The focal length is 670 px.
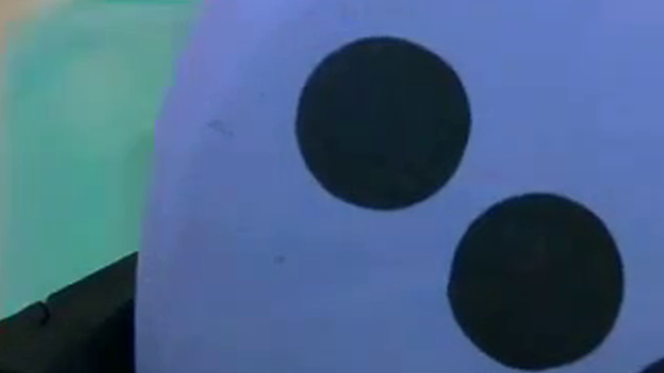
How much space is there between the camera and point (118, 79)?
220 millimetres

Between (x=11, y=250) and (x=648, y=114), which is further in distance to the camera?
(x=11, y=250)

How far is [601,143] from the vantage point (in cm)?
6.1

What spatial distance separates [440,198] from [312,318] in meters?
0.016

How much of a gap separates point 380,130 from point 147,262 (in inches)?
1.04

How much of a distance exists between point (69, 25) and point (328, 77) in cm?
18.6

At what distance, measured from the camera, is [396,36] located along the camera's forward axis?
6.2cm

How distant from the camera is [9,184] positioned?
0.210 metres

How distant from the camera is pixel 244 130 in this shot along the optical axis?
6.4cm

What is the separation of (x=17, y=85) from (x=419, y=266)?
0.625 ft

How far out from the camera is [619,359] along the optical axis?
0.062 meters

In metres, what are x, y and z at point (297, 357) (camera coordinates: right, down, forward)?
(-0.003, 0.016, 0.065)

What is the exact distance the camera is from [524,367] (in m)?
0.063

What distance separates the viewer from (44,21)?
223 millimetres

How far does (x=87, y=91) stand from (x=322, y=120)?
0.174 meters

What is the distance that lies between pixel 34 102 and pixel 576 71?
0.637ft

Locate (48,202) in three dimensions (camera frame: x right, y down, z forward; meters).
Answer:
(-0.083, 0.004, 0.210)

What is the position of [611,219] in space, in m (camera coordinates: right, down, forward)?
(0.026, 0.003, 0.061)

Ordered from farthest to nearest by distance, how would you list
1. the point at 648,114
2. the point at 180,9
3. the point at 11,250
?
the point at 180,9 > the point at 11,250 > the point at 648,114

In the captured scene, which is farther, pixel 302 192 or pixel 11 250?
pixel 11 250

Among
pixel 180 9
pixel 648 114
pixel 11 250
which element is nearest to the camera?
pixel 648 114

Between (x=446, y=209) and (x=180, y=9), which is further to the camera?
(x=180, y=9)

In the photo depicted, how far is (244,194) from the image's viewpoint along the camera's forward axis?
0.212 feet
